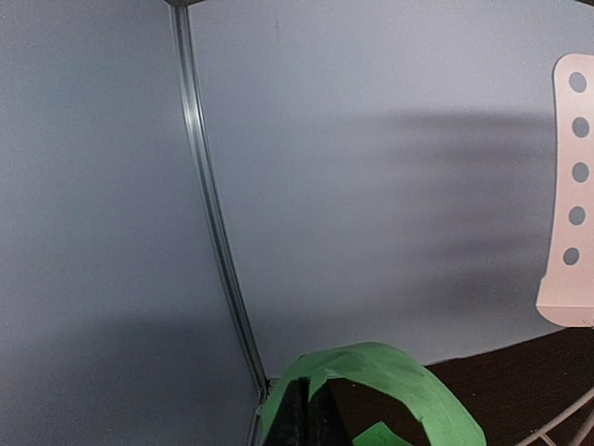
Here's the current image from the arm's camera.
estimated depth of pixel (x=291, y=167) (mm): 608
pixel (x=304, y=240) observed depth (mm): 659
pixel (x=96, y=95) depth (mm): 285
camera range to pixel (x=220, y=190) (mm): 630
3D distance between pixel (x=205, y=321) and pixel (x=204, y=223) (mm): 193
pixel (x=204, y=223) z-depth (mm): 607
